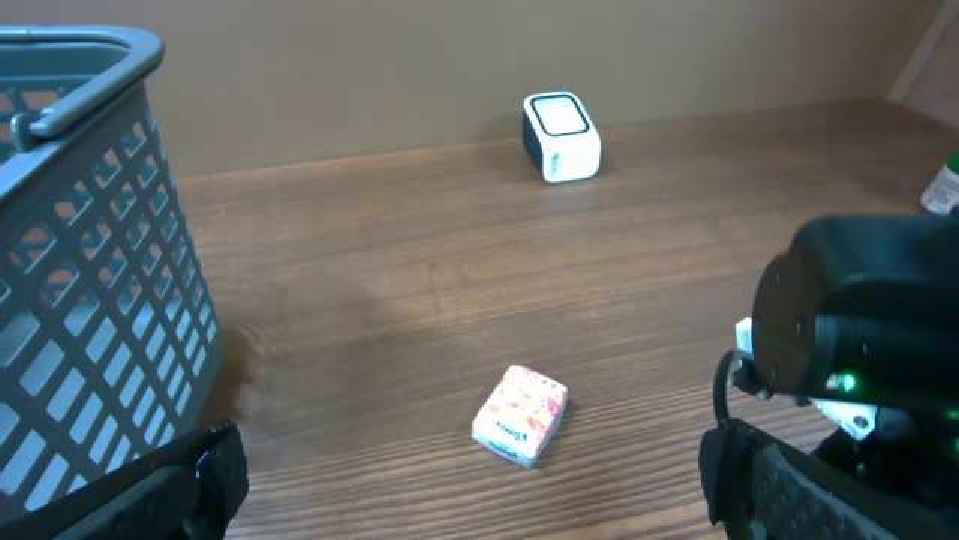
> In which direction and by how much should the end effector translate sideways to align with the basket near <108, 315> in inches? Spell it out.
Eight inches to the left.
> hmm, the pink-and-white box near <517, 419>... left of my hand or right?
Right.
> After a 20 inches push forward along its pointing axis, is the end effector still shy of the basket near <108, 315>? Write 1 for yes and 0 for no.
0
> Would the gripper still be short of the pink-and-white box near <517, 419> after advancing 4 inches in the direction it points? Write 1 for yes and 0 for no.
1
